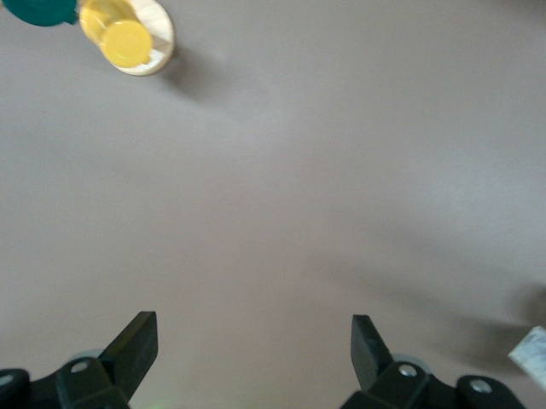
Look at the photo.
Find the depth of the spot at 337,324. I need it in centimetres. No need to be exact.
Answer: 61 cm
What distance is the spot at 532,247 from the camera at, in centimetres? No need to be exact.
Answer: 56 cm
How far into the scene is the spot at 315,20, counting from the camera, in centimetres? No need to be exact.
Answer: 54 cm
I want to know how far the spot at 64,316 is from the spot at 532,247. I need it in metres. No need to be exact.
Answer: 0.89 m
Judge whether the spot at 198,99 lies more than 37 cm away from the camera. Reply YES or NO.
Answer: YES
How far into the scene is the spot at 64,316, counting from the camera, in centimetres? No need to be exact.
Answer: 67 cm
